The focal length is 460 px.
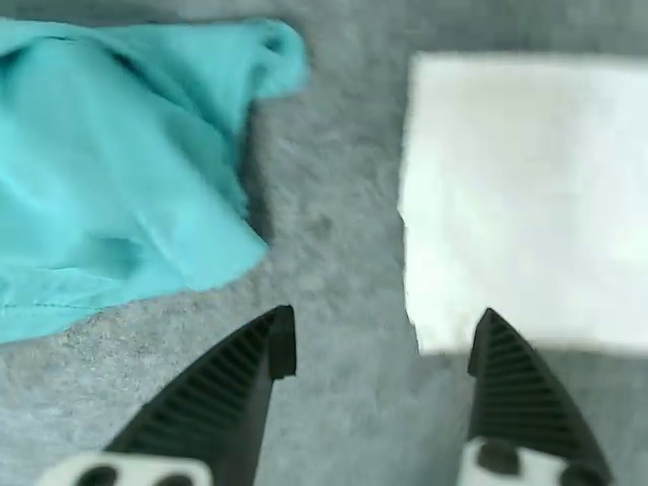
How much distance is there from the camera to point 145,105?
0.609 feet

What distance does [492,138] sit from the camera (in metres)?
0.218

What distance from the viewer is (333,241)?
0.231 m

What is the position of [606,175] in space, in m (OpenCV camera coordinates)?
(0.137, -0.033, 0.220)

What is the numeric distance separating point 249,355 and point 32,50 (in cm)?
15.2

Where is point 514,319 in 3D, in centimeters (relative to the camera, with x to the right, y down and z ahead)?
(10.0, 3.9, 23.7)

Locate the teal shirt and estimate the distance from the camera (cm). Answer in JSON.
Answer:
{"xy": [112, 172], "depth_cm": 18.7}

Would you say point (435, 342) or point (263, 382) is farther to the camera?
point (435, 342)

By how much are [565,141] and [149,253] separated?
0.661ft

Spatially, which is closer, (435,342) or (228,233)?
(228,233)

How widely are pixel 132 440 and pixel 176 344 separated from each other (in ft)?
0.562

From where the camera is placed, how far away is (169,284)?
8.80 inches

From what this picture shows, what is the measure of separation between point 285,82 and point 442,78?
73 mm

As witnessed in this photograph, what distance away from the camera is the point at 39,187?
18.6 cm

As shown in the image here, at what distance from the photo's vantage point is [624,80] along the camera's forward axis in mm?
211

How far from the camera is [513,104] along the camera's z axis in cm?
21.5

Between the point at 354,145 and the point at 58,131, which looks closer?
the point at 58,131

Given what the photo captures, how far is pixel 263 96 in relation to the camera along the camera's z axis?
0.707 feet
